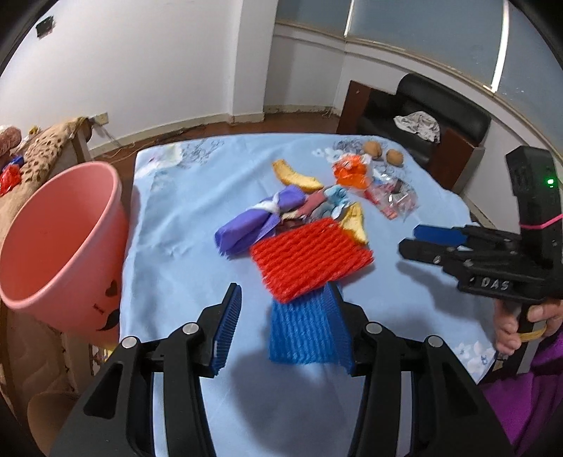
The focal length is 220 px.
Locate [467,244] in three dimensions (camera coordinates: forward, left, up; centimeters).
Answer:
(15.9, -18.8, -1.3)

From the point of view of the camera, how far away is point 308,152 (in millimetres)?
334

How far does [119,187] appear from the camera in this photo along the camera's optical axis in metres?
0.177

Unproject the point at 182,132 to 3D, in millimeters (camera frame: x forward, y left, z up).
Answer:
(1413, 768, 768)

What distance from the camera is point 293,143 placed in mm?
339

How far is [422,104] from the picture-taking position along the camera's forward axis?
3.688 feet

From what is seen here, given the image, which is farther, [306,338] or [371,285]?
[371,285]

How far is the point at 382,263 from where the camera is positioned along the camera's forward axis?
206 mm

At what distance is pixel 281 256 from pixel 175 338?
4.27 inches

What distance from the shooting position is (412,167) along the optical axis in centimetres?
37.1

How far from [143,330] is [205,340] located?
94mm

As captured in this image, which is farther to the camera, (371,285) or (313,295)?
(371,285)

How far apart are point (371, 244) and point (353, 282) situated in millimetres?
58

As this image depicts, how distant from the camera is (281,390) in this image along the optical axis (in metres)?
0.117

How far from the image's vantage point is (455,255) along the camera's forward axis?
0.118 m

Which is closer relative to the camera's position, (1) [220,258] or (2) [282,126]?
(1) [220,258]

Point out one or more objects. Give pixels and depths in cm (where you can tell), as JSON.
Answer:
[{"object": "pink bucket", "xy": [53, 246]}, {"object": "blue foam net", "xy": [303, 334]}, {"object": "light blue tablecloth", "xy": [183, 246], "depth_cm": 18.4}, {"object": "black armchair", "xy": [440, 113], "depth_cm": 103.4}, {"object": "red foam net", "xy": [310, 260]}]

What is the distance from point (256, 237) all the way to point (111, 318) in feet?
0.655
